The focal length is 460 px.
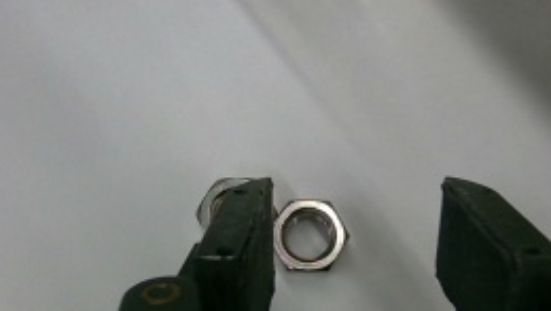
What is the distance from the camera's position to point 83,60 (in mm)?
169

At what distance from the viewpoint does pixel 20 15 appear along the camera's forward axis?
0.581ft

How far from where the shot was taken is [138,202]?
15.0cm

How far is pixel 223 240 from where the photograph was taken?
0.079 m

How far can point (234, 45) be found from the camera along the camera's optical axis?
165 mm

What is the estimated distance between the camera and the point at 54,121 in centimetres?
16.2

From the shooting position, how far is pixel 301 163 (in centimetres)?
14.8

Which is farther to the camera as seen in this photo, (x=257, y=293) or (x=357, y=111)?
(x=357, y=111)

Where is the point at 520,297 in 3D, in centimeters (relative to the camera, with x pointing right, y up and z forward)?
(3.8, -2.2, 6.7)

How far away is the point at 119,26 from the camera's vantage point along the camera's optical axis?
17.2 centimetres

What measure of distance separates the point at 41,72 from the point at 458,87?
143mm

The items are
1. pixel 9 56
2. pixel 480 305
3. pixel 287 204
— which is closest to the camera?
pixel 480 305

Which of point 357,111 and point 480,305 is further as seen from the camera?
point 357,111

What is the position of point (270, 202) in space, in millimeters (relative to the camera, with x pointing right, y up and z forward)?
(-1, -11, 106)

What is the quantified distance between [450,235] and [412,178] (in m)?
0.051

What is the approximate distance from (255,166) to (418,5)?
0.081m

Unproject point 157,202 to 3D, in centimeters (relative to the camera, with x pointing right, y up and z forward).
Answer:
(-3.7, -1.5, 14.9)

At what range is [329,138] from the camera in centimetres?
15.0

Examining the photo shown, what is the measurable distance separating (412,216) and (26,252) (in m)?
0.121

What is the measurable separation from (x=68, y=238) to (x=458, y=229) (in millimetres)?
118

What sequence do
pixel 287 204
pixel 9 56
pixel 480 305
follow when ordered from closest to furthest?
1. pixel 480 305
2. pixel 287 204
3. pixel 9 56

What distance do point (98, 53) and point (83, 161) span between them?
0.040 metres
